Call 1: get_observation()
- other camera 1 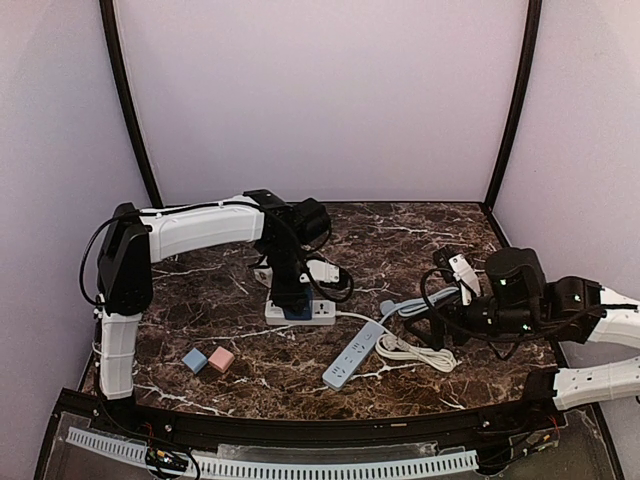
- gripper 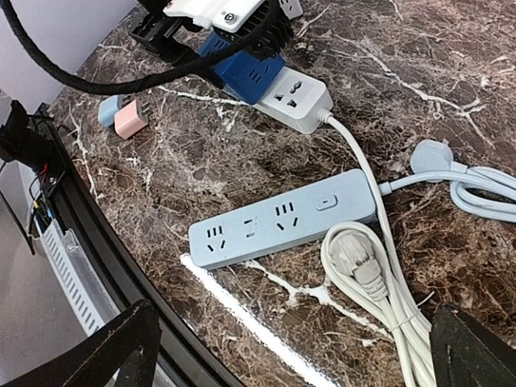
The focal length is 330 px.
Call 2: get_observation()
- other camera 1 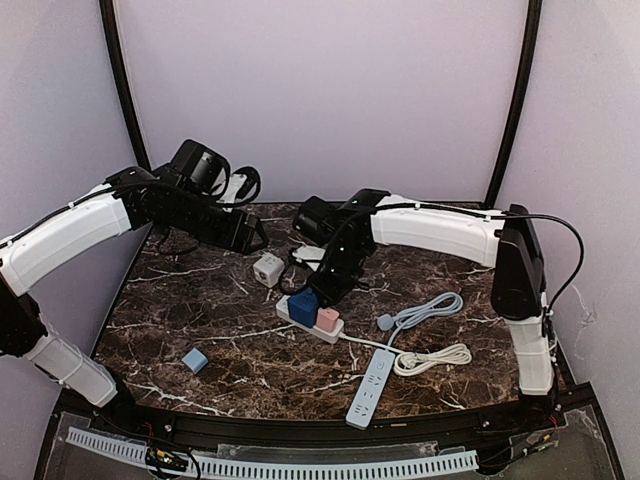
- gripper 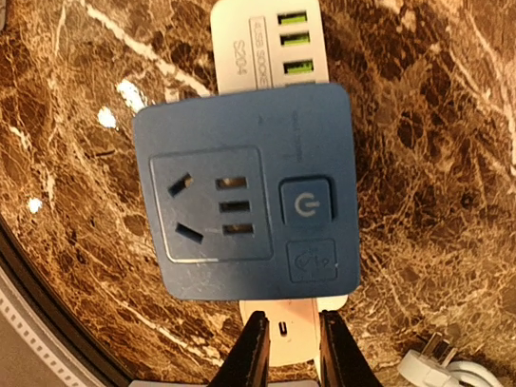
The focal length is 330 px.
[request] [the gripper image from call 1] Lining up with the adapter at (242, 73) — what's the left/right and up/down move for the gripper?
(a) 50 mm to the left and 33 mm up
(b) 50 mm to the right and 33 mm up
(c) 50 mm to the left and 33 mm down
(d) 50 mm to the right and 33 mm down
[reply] a
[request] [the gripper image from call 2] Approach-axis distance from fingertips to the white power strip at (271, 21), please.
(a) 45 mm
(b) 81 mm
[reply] b
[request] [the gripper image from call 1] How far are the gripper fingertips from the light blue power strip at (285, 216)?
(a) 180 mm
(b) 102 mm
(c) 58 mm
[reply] a
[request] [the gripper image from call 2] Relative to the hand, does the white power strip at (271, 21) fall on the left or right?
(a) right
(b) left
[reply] b
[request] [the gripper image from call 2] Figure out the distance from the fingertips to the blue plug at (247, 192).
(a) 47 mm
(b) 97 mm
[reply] a
